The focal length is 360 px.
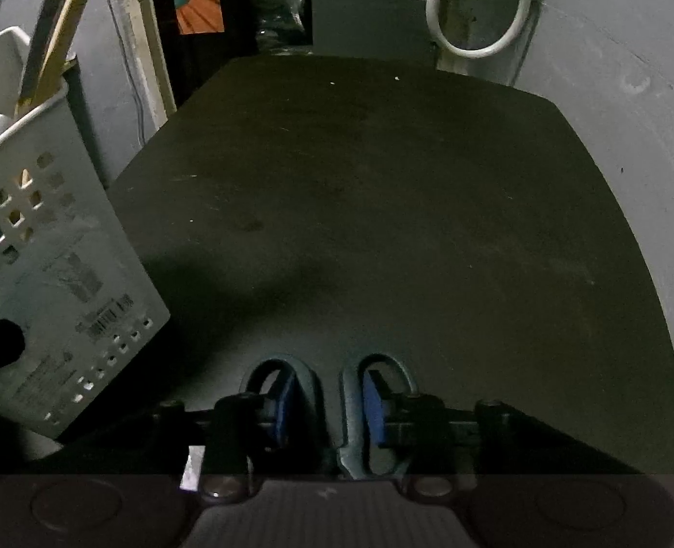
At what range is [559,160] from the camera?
33.1cm

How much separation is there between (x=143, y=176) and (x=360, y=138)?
0.676 ft

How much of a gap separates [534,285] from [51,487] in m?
0.27

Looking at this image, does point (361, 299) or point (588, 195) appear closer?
point (361, 299)

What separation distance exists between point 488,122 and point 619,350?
0.29 metres

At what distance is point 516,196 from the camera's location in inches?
11.11

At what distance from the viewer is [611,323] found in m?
0.20

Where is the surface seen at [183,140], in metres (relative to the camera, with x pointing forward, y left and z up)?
(0.323, 0.154, 0.138)

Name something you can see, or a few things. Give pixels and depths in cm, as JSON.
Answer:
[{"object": "scissors", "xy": [353, 419], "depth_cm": 15.1}, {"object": "dark table", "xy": [372, 201], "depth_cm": 26.8}]

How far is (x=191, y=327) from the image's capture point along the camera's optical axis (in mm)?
196

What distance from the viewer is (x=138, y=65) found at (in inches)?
28.57

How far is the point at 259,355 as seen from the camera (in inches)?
7.33

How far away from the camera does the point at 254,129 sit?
33.3 cm

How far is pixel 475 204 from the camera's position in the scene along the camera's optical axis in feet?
0.89

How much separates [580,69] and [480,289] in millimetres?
397

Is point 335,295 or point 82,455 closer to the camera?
point 82,455

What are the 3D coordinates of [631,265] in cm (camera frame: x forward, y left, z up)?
(24.2, -26.3, 1.3)

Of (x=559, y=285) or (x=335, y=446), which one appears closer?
(x=335, y=446)
